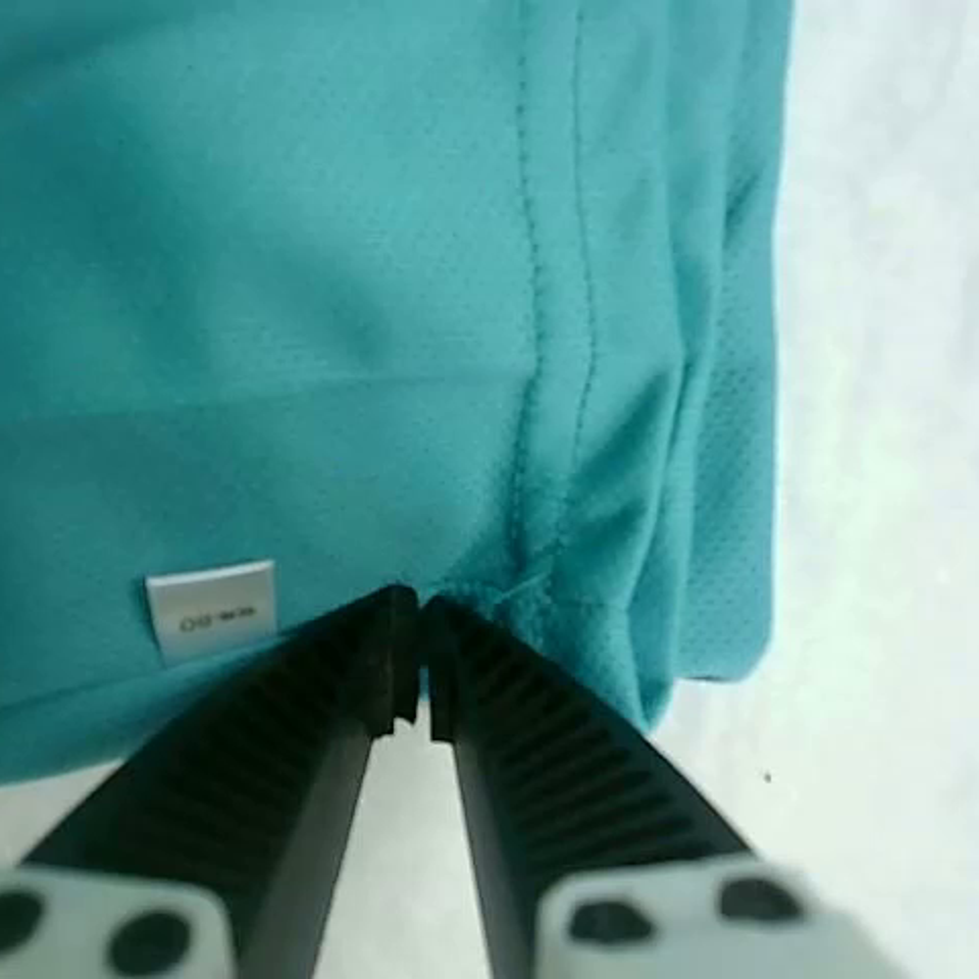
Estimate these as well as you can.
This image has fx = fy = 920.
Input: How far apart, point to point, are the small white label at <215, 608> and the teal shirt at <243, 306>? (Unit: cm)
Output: Looks like 4.1 cm.
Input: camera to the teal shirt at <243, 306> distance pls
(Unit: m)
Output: Its depth is about 0.111 m.
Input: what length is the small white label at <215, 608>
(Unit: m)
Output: I'd guess 0.016 m.
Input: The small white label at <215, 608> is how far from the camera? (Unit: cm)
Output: I'd estimate 12.3 cm.
